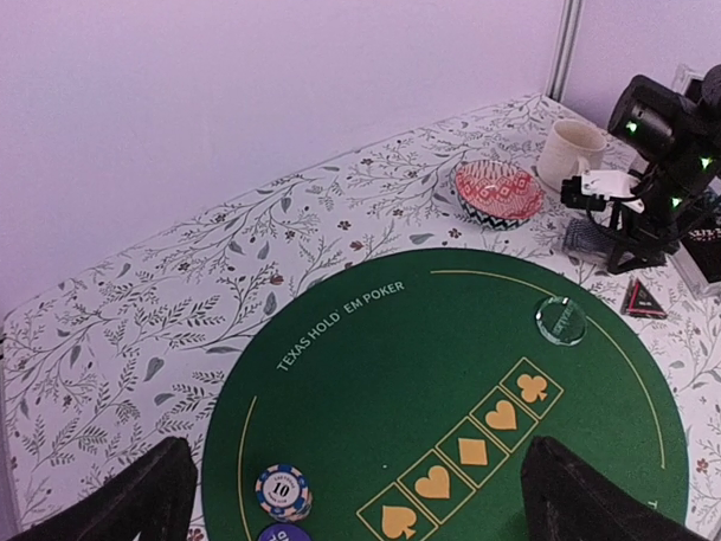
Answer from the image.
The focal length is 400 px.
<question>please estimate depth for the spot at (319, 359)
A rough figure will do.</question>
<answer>39 centimetres</answer>
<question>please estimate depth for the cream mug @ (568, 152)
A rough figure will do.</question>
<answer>50 centimetres</answer>
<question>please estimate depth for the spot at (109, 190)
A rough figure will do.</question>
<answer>43 centimetres</answer>
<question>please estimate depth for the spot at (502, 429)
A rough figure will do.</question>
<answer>34 centimetres</answer>
